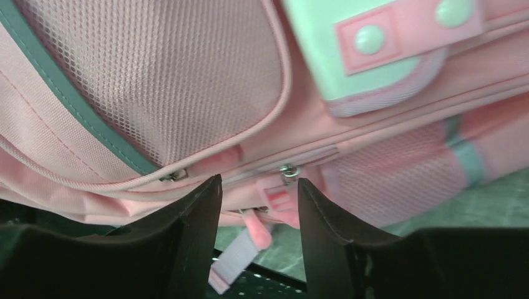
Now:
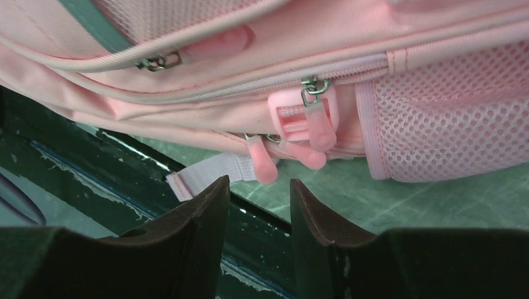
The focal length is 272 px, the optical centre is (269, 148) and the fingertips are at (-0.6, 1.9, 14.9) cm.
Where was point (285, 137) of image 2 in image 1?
[273, 208]
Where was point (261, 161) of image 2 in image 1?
[256, 230]
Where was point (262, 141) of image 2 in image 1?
[254, 213]
